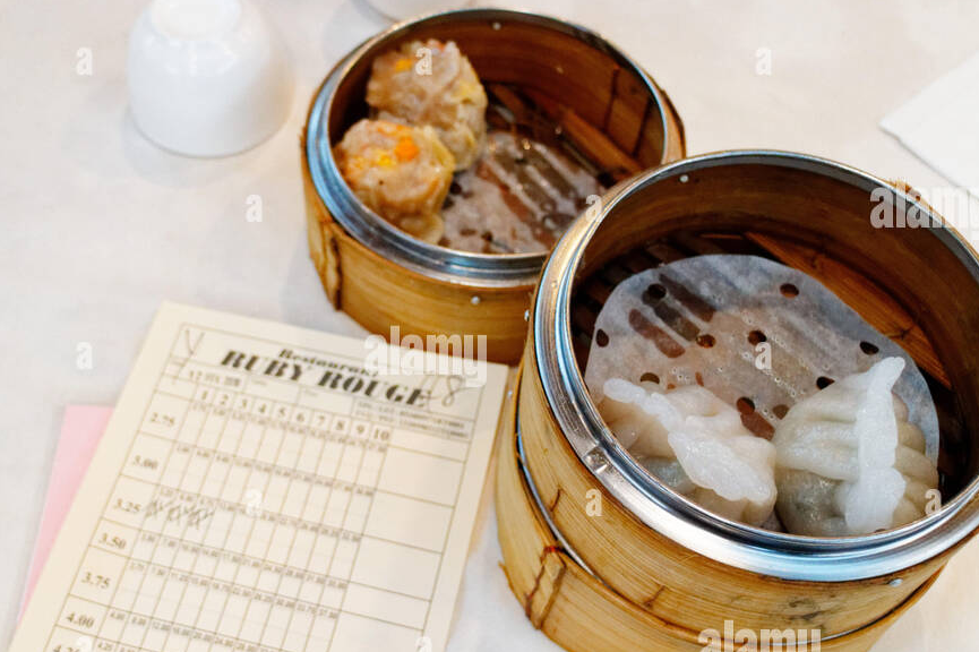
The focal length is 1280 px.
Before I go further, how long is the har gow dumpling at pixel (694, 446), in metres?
approximately 0.067 metres
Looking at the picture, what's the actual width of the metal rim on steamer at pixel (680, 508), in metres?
approximately 0.142 metres
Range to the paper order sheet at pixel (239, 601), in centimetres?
approximately 48.0 centimetres
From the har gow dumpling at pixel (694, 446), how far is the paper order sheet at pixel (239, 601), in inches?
approximately 7.2 inches
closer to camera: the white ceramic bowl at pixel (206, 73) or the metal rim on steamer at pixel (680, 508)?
the metal rim on steamer
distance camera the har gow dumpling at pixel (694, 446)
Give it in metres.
approximately 0.406 metres
